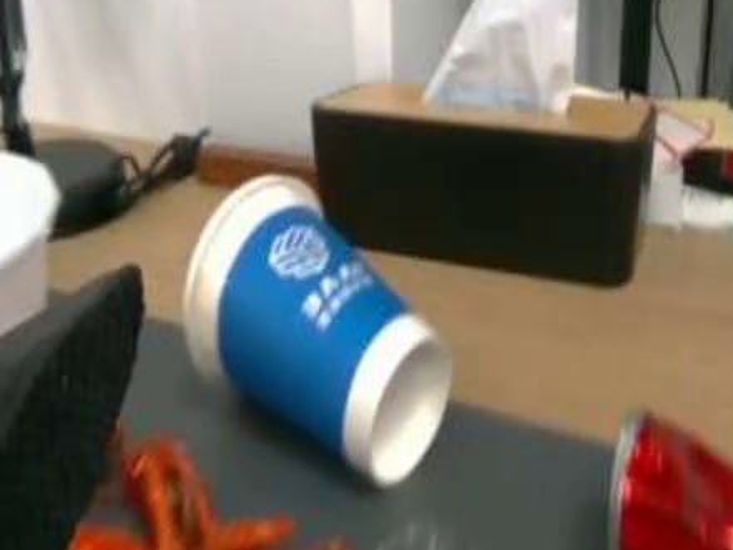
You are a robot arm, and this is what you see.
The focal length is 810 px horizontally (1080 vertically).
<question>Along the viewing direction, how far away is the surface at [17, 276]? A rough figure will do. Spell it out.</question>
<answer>thirty-five centimetres</answer>
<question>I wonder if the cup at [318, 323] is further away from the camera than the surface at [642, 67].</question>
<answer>no</answer>
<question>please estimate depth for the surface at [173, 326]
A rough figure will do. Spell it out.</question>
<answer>fifty centimetres</answer>
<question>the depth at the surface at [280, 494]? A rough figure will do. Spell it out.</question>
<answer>thirty-seven centimetres</answer>
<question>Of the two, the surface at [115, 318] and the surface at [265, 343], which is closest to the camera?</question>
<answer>the surface at [115, 318]</answer>
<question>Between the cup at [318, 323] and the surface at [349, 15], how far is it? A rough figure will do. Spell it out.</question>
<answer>thirty-one centimetres</answer>
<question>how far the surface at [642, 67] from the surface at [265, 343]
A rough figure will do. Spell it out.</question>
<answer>ninety-eight centimetres</answer>
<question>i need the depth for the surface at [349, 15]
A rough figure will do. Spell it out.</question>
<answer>sixty-three centimetres</answer>
